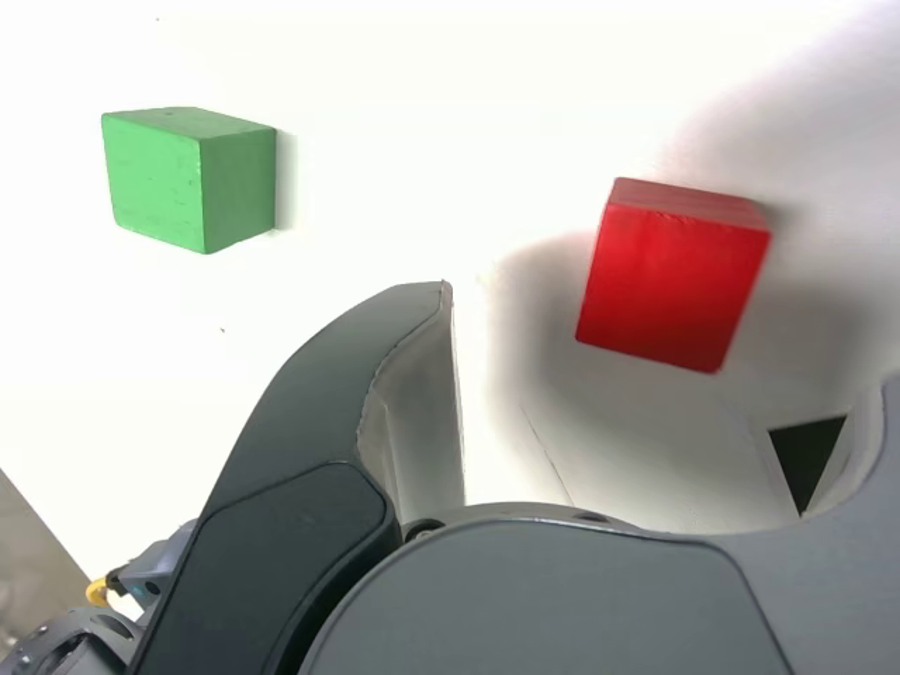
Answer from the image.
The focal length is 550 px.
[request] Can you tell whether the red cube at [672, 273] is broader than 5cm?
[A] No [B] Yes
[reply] A
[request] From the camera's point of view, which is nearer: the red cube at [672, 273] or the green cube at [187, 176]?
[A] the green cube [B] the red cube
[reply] B
